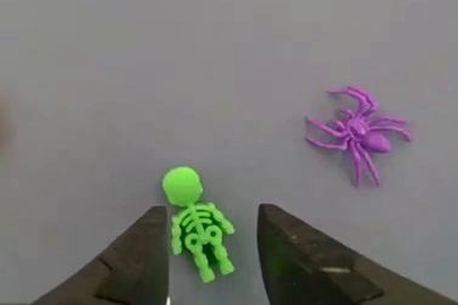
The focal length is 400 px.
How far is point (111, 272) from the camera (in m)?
0.069
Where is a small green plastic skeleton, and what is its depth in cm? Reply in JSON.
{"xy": [203, 226], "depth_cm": 11.8}
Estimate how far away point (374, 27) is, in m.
0.133
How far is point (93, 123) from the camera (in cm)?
12.9
